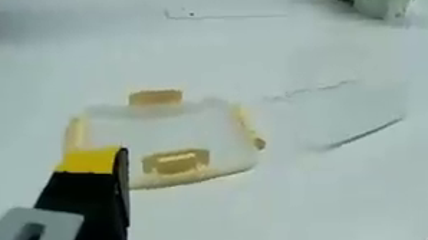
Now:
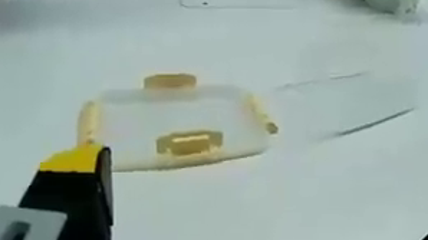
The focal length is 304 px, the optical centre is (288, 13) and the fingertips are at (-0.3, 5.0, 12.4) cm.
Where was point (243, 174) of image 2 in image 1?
[232, 190]
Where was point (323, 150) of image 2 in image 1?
[314, 163]
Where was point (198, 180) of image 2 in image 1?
[188, 198]
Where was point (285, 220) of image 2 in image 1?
[275, 237]
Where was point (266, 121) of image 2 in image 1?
[253, 136]
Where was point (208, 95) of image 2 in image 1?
[195, 110]
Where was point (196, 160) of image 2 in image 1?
[183, 178]
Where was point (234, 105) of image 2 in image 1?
[222, 119]
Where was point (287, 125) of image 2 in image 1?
[276, 140]
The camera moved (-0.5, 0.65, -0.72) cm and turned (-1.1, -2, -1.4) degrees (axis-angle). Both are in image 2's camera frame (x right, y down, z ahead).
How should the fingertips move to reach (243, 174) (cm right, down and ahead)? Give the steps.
Same point in image 1: (232, 190)
Lens distortion: too large to triangulate
Depth by eye ~ 24.6 cm
Right of the camera ~ -4.1 cm
Down from the camera ~ 14.6 cm
From the fingertips = (right, down, depth) - fingertips = (-4.1, 14.6, 24.6) - (-0.3, 5.0, 12.4) = (-3.8, 9.6, 12.2) cm
Is that point where the fingertips would close? no
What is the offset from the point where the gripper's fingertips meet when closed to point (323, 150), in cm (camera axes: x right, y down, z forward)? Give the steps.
Same point in image 1: (314, 163)
Lens distortion: too large to triangulate
Depth by eye ~ 29.9 cm
Right of the camera ~ 3.8 cm
Down from the camera ~ 14.5 cm
From the fingertips = (right, down, depth) - fingertips = (3.8, 14.5, 29.9) - (-0.3, 5.0, 12.4) = (4.1, 9.5, 17.5) cm
Is that point where the fingertips would close? no
